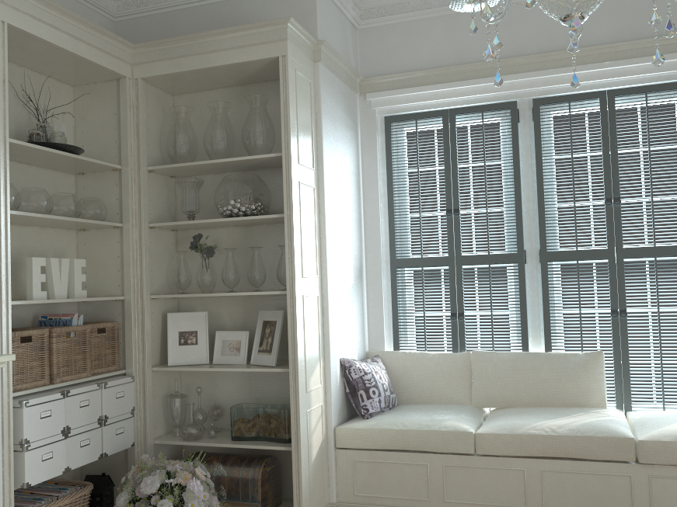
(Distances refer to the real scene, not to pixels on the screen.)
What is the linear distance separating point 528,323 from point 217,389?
197 cm

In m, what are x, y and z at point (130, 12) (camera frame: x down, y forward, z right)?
(-1.54, 4.37, -1.33)

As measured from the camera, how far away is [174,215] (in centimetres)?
421

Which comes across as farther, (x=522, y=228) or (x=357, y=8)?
(x=357, y=8)

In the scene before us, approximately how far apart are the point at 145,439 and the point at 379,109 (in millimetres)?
2586

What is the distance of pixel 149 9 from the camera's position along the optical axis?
14.2 ft

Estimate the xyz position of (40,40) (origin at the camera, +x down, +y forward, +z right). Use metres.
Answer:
(-1.02, 3.26, -1.42)

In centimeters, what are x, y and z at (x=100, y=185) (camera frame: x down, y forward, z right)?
(-39, 392, -136)

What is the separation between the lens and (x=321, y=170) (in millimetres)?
3952

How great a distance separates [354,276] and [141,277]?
1343 mm

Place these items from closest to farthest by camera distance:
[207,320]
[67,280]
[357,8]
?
[67,280], [207,320], [357,8]

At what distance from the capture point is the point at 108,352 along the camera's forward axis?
374cm

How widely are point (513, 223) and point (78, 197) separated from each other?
2.64 metres

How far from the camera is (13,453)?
299cm

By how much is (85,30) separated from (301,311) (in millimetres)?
1833

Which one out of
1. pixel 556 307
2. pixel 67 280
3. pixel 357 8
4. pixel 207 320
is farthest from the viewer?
pixel 357 8

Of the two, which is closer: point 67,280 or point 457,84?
point 67,280

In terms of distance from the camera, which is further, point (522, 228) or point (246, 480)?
point (522, 228)

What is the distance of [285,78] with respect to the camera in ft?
11.9

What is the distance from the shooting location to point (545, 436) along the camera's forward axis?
3549 mm

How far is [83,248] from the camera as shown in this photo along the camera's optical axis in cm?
395

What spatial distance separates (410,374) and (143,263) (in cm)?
180

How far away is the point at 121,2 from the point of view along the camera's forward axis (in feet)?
14.4
